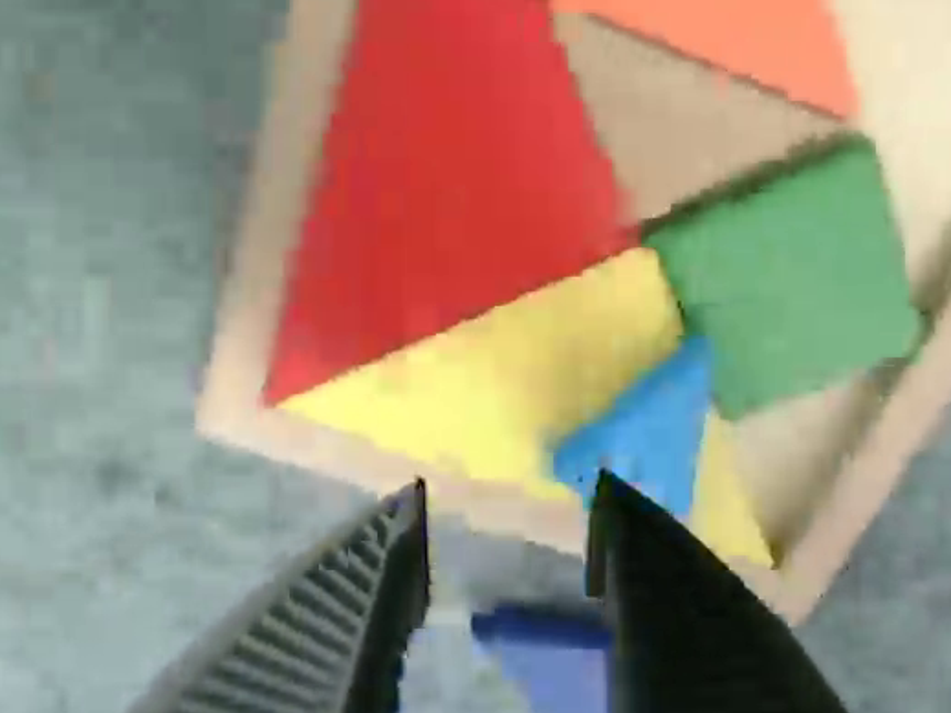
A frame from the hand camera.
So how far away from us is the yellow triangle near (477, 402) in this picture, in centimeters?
14.4
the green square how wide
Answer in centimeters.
3.5
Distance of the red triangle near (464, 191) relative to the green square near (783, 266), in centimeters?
5.1
